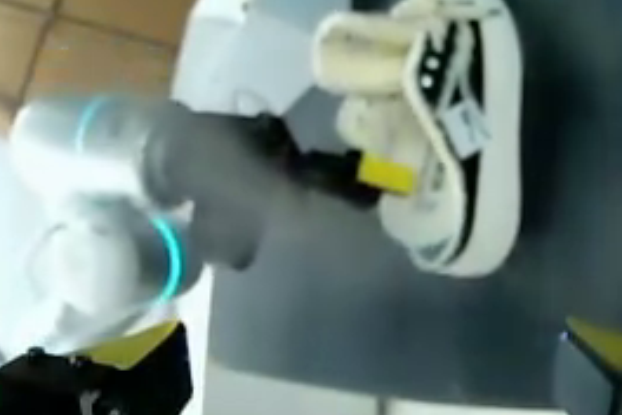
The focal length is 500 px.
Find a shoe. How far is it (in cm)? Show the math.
Pixel: (458, 102)
Edge pixels: (394, 4), (507, 253)
Apparent size = √((507 - 394)² + (253 - 4)²) = 273 px
Physical size ≈ 20.3 cm
Distance = focal length · physical size / apparent size = 500 · 20.3 / 273 = 37.2 cm
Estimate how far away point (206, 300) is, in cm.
122.4
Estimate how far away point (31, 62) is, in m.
1.32
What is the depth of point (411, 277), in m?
0.42
